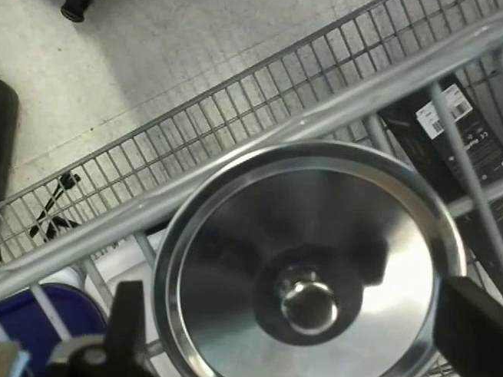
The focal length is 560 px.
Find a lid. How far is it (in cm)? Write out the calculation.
Location: (310, 252)
Edges: (167, 233), (431, 325)
Span in pixels = √((431 − 167)² + (325 − 233)²) = 280 px
Physical span ≈ 7.9 cm
Distance from the camera = focal length × physical span ÷ span in pixels = 560 × 7.9 ÷ 280 = 15.8 cm
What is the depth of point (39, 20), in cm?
81.4
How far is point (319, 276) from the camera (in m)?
0.159
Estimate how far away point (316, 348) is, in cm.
16.1
